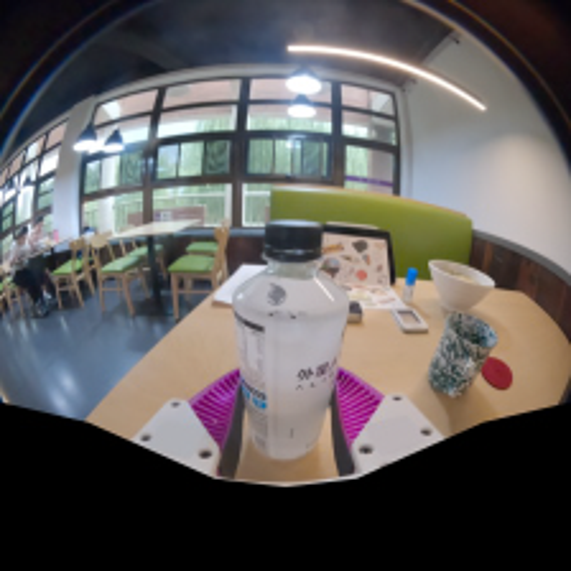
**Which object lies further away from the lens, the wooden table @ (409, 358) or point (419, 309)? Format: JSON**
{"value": "point (419, 309)"}

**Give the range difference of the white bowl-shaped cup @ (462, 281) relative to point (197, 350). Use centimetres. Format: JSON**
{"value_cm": 6}

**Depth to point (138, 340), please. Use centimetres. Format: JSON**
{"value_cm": 140}

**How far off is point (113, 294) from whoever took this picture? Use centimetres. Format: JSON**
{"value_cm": 206}

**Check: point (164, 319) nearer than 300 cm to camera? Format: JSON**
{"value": true}

